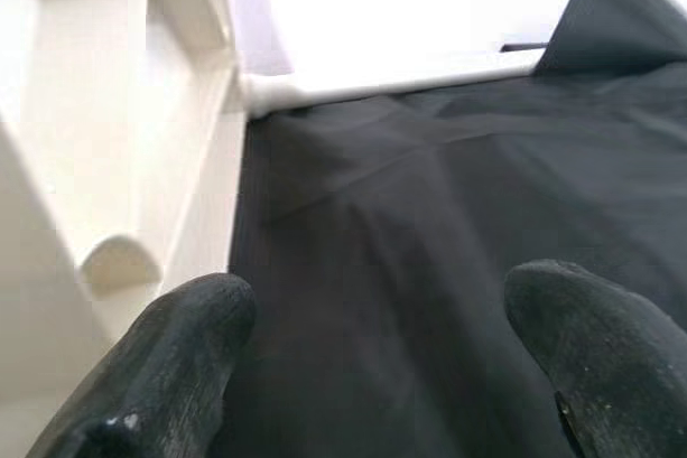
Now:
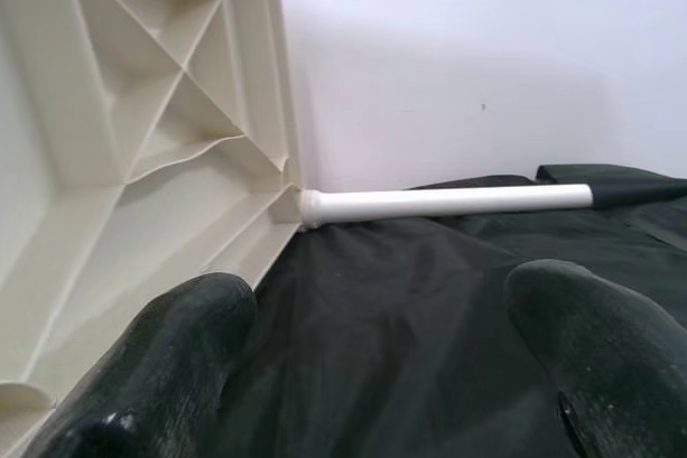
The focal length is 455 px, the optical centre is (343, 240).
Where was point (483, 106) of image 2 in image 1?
out of view
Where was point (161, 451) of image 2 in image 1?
on the gripper
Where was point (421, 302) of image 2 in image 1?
[380, 182]
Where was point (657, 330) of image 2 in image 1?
on the gripper
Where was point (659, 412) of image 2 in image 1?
on the gripper
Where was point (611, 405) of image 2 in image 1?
on the gripper
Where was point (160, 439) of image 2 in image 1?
on the gripper
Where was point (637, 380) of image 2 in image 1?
on the gripper
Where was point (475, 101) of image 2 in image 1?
out of view
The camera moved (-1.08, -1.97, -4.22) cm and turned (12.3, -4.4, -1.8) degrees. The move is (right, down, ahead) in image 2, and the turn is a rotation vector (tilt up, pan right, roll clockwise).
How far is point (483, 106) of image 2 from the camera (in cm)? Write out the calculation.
Match in image 1: out of view, so can't triangulate
Depth by eye ≈ 62.4 cm
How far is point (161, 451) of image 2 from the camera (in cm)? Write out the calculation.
Match in image 1: it moves with the camera, so can't triangulate
Depth by eye ≈ 6.1 cm
